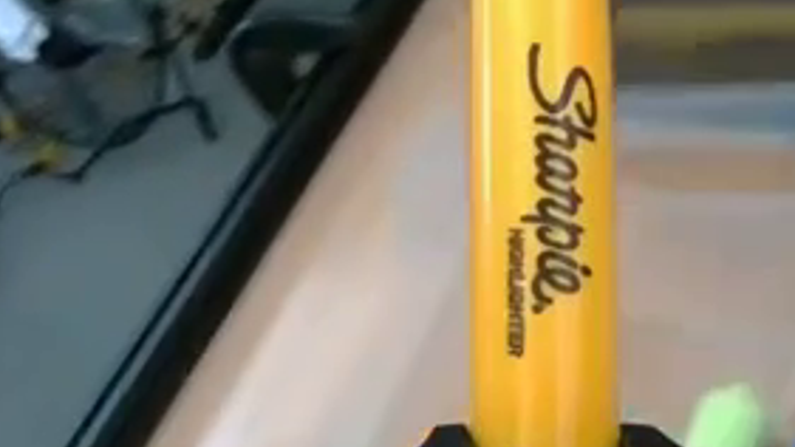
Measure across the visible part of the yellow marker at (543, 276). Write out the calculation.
Real size ≈ 1.6 cm
Edge pixels: (472, 277), (616, 276)
Apparent size = √((616 − 472)² + (277 − 276)²) = 144 px
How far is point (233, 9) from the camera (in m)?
2.627
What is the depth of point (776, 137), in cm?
19.2
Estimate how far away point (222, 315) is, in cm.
36.6
